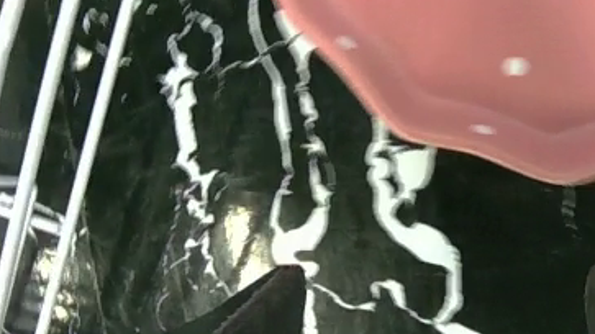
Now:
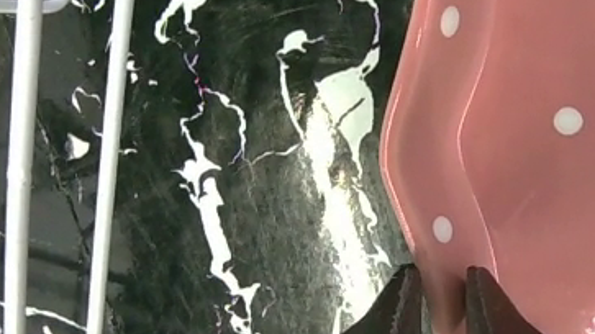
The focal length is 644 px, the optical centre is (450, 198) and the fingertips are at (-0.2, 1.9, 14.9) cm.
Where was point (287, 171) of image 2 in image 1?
[250, 83]
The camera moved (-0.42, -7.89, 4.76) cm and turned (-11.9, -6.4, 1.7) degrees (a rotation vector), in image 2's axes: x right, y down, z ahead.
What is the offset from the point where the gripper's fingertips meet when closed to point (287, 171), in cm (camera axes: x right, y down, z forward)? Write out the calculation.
In image 1: (250, 83)
Lens distortion: small
With the camera's turn undone = (250, 83) rotated by (11.9, 6.4, -1.7) degrees = (312, -52)
Shift in y = -52 - 171 = -223 px
Pixels from centre = -52 - 198 = -250 px
Depth = (focal length · move down - pixels from centre · move ahead) / shift = (644 · (-7.89) - (-250) · 4.76) / (-223) = (-5081.16 - (-1190)) / (-223) = -3891.16 / (-223) = 17.4 cm
Right of the camera = (x - centre x) · depth / focal length = (287 - 450) · 17.4 / 644 = -4.4 cm
Down from the camera = (y - centre y) · depth / focal length = (171 - 198) · 17.4 / 644 = -0.7 cm
Offset = (right, down, depth) - fingertips = (-4.4, -0.7, 17.4) - (-0.2, 1.9, 14.9) = (-4.2, -2.6, 2.5) cm
Between the fingers? no
